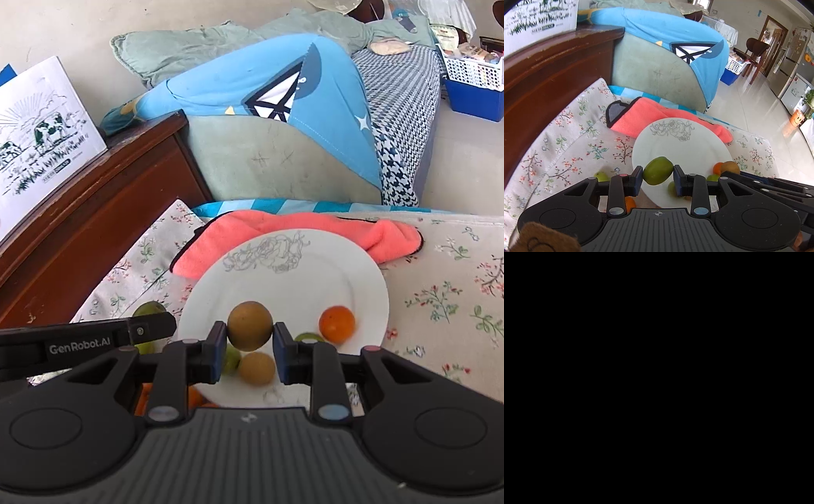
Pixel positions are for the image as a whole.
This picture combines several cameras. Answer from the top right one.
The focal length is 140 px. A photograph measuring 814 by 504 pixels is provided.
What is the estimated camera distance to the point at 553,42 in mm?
152

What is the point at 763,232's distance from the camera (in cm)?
3.8

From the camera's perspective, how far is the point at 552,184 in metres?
0.181

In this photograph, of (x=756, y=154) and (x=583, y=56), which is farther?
(x=756, y=154)

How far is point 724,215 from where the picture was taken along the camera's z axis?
5.4 centimetres

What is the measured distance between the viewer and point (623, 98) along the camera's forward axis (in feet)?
1.244

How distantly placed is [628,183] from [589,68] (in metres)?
0.303

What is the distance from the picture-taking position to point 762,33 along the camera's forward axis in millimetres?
2739

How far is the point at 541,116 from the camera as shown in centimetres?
19.6

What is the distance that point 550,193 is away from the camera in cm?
16.9

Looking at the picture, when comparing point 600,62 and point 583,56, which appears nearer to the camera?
point 583,56

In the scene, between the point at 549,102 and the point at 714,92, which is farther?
the point at 714,92

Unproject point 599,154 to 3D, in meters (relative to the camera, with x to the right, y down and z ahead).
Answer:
(-0.108, 0.037, 0.242)

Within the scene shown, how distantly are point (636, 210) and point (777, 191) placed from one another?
0.130 m

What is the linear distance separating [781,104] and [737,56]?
1.746m

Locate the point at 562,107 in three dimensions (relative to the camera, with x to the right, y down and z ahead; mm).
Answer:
(-200, -56, 248)

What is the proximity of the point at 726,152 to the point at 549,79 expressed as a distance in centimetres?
37.8
